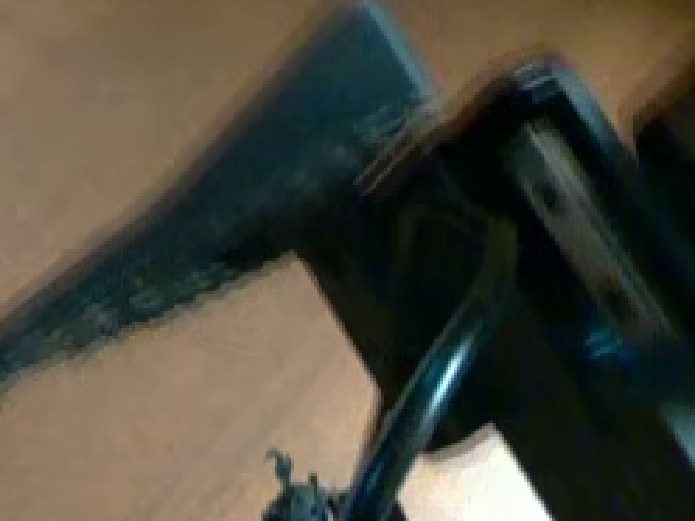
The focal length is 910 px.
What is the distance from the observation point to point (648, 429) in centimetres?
13.3

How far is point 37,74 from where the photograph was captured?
57.3 centimetres

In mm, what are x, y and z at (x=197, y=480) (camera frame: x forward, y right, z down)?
(478, -77, 113)

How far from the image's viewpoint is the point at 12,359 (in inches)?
5.08

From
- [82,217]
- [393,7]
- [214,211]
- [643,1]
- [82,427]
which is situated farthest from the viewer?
[643,1]

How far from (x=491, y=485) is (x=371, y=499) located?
454 millimetres

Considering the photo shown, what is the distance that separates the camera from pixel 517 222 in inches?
6.14

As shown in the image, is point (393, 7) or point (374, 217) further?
point (393, 7)

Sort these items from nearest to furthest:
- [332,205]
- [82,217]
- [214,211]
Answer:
[214,211] < [332,205] < [82,217]

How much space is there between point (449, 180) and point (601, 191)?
3.1 centimetres

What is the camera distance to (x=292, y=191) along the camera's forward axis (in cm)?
14.1

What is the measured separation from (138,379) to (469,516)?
196 mm

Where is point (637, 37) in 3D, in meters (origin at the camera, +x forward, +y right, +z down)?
(0.752, 0.243, -0.187)

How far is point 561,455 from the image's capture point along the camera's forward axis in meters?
0.16

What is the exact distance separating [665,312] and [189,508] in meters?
0.38

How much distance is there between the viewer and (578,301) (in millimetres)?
148

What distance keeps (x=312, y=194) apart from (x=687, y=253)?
5.9cm

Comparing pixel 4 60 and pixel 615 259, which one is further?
pixel 4 60

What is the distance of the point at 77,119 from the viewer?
0.56 metres

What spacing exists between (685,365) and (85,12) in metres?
0.56

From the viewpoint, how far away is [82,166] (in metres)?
0.55

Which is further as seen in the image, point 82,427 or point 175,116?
point 175,116

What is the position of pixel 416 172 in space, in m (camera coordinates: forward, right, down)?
(0.169, 0.013, -0.017)
